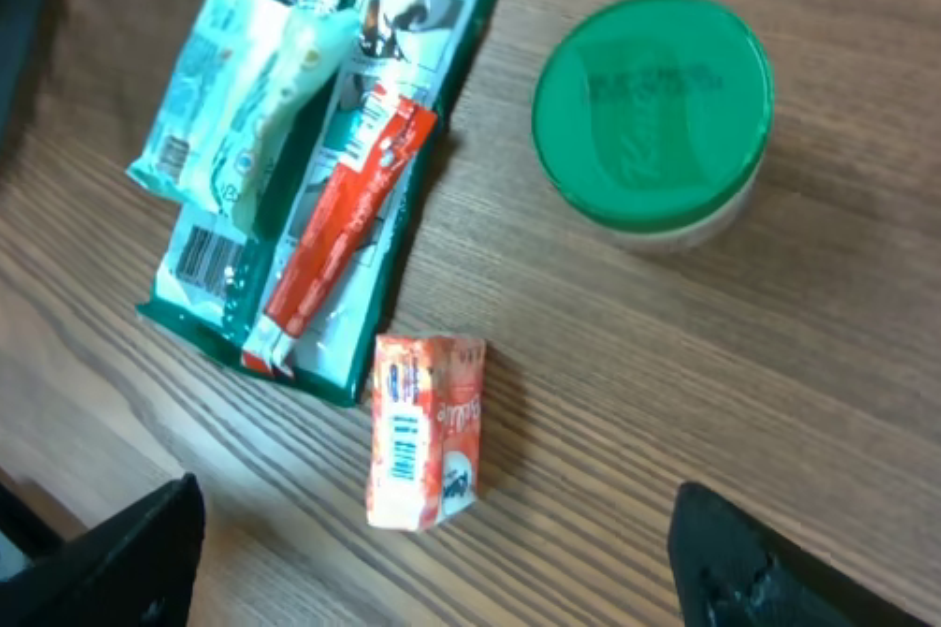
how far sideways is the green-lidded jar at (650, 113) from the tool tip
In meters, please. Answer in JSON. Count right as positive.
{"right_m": 0.059}
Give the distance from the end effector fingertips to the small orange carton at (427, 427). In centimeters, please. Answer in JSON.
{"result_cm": 13.1}
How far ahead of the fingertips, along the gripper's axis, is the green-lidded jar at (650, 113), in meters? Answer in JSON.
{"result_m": 0.102}
